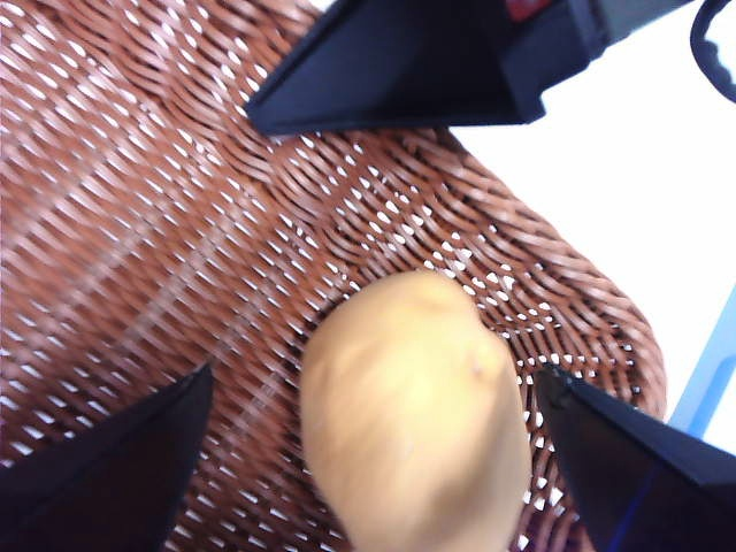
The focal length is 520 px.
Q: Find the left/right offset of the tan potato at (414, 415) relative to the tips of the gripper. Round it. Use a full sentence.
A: Centering the tool tip on the tan potato at (414, 415) calls for a sideways translation of 1 cm to the right.
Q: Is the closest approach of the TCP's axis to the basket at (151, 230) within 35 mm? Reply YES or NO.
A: NO
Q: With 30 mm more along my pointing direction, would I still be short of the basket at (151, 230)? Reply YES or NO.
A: YES
